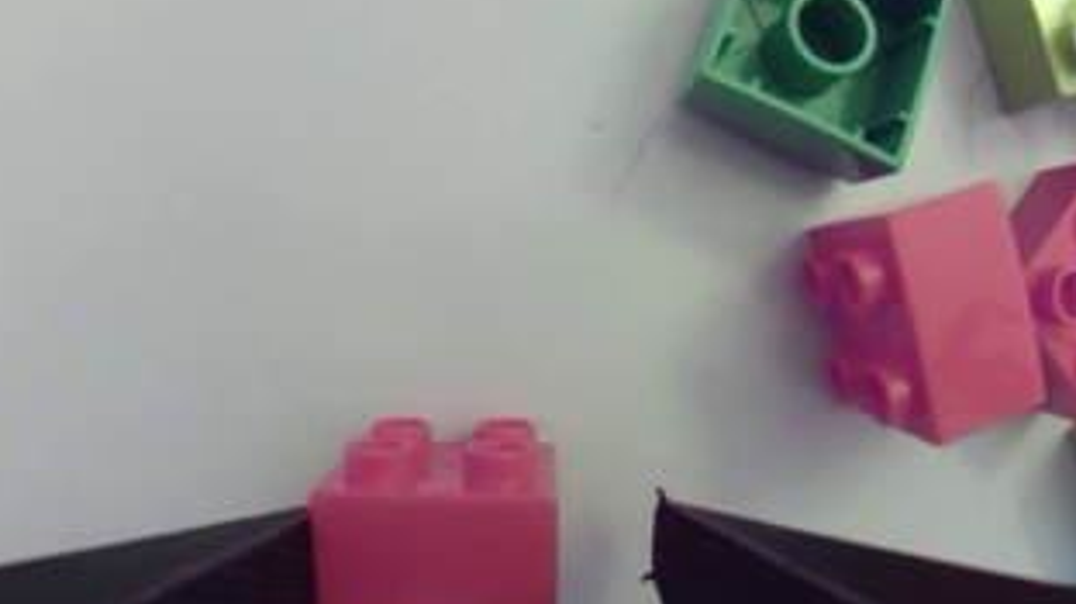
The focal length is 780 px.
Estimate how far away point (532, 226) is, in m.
0.122
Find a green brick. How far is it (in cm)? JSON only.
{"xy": [815, 60], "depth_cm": 9.6}
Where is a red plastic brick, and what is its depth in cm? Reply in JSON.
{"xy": [432, 512], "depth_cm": 9.0}
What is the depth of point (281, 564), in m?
0.082
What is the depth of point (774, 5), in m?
0.108
